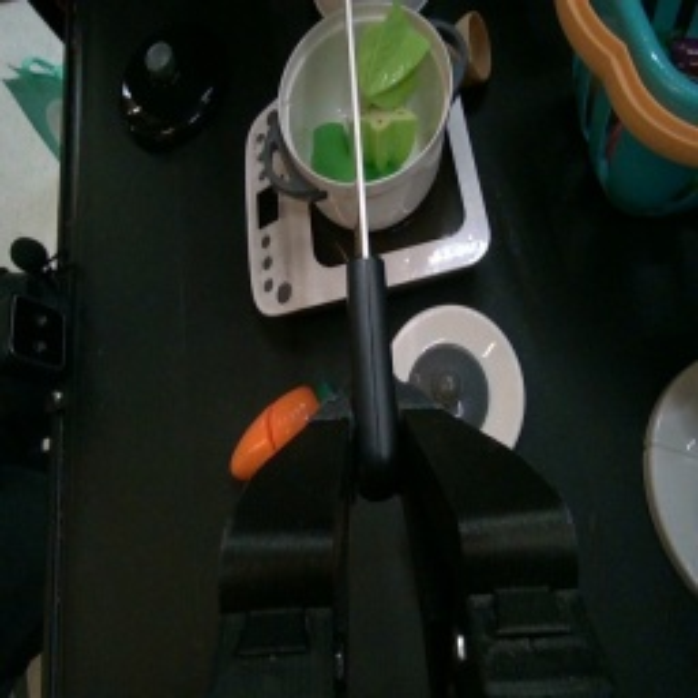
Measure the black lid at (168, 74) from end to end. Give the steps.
Physical span ≈ 13.4 cm
Edges: (162, 32), (180, 142)
Span in pixels = √((180 − 162)² + (142 − 32)²) = 111 px
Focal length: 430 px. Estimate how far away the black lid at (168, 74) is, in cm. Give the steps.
Depth = focal length × physical span / span in pixels = 430 × 13.4 / 111 = 51.9 cm
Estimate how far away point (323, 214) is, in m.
0.403
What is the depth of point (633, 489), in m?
0.323
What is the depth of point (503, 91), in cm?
45.1
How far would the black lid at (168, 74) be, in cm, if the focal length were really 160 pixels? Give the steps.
Depth = focal length × physical span / span in pixels = 160 × 13.4 / 111 = 19.3 cm
